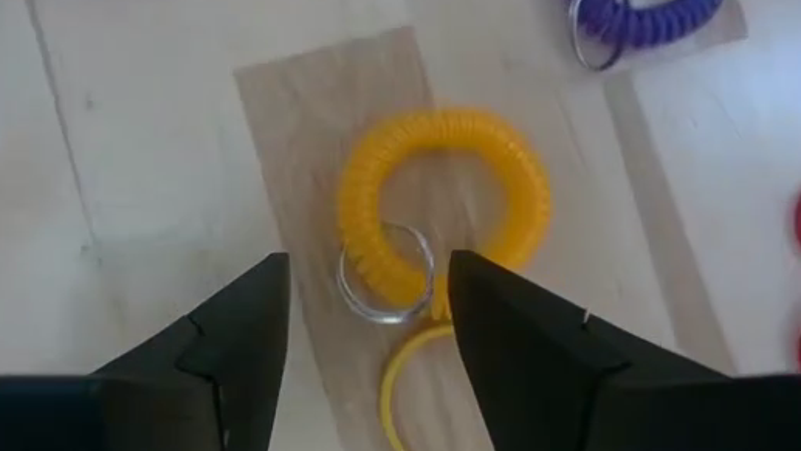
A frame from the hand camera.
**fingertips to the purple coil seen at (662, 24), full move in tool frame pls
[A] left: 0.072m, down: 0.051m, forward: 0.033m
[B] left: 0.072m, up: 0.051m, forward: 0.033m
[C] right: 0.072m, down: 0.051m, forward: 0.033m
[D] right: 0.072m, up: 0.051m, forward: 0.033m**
D

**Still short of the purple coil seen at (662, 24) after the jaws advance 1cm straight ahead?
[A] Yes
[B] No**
A

